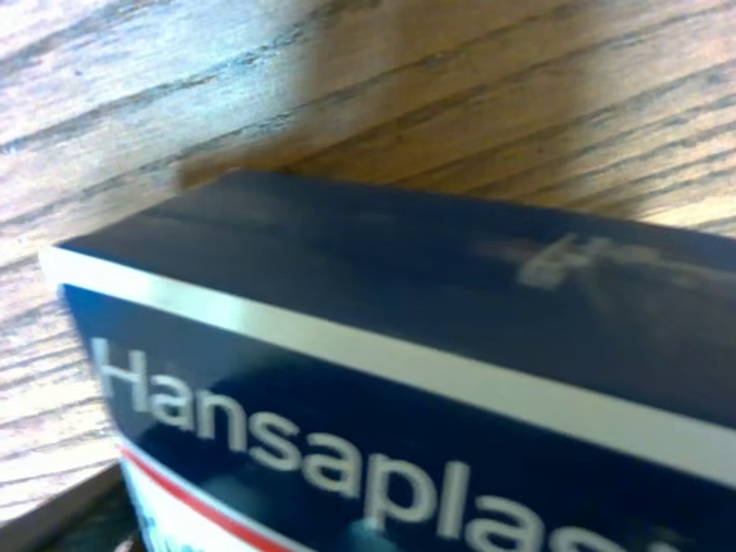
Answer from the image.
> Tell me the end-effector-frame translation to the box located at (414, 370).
Measured from the fingertips in the gripper frame, the box lies 0.0 cm left, 4.3 cm up and 3.2 cm back.
